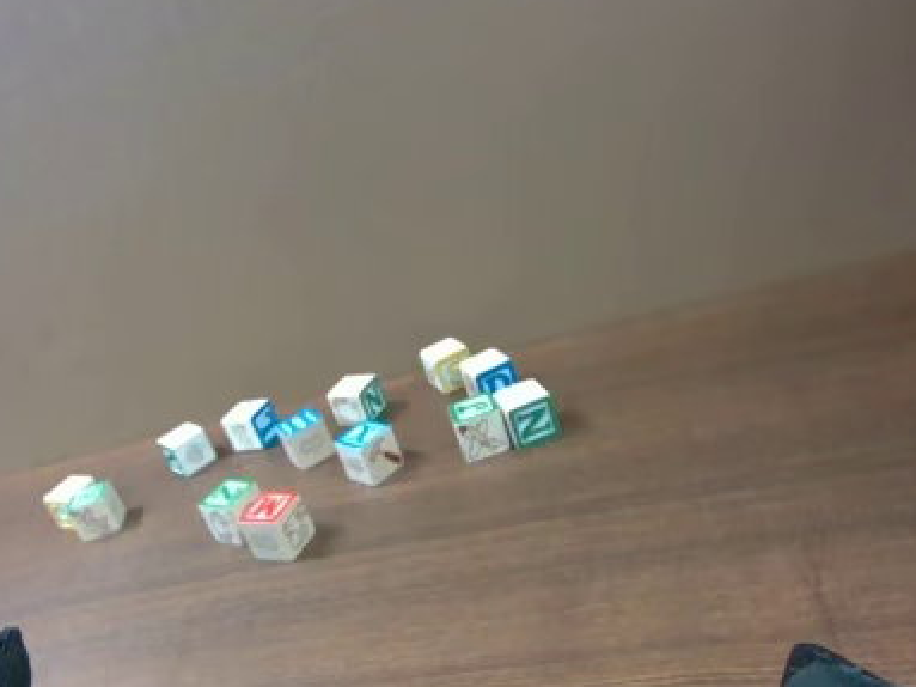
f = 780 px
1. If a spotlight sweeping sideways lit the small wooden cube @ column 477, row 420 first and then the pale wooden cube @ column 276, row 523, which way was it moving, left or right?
left
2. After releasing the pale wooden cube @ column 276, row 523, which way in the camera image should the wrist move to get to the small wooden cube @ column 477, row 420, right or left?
right
